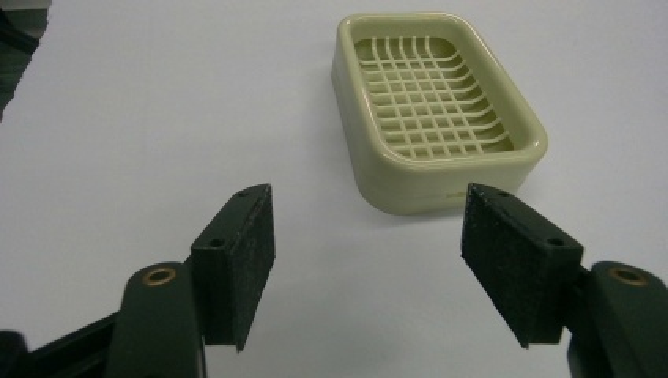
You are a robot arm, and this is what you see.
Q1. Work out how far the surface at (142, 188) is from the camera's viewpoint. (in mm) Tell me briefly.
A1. Looks like 165 mm.

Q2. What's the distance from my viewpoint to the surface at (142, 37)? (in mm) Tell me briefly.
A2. It's about 233 mm away.

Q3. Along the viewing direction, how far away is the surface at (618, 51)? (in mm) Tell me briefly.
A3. Roughly 257 mm from the viewpoint.

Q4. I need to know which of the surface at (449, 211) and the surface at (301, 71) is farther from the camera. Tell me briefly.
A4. The surface at (301, 71), it's more distant.

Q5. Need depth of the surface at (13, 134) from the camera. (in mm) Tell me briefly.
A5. It's about 179 mm away.

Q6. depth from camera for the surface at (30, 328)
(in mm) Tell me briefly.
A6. 127 mm, roughly.

